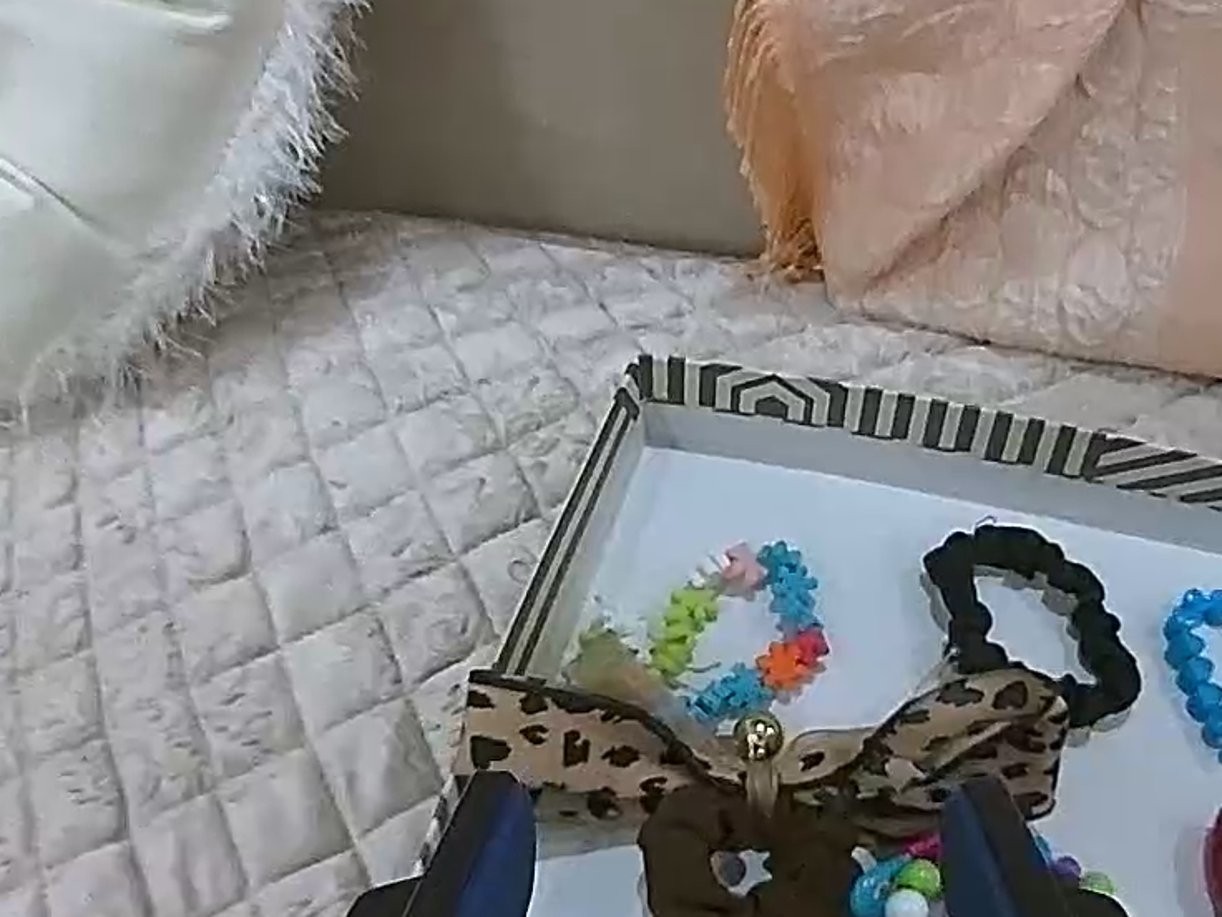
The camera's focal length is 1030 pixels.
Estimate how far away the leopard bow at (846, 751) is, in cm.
23.4
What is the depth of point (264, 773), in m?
0.263
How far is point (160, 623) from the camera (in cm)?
29.1
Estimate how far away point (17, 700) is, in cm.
26.8
